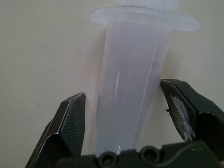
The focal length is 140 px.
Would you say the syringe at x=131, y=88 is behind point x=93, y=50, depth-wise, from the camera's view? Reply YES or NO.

NO.

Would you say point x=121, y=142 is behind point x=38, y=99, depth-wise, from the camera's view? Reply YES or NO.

NO.

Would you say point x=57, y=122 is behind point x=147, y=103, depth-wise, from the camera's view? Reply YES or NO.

NO.

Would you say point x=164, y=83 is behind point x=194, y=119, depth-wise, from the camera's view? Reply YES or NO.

YES.

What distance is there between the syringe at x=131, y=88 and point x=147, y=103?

About 17 millimetres.

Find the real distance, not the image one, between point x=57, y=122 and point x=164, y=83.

About 64 millimetres.

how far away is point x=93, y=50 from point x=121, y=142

About 72 millimetres.

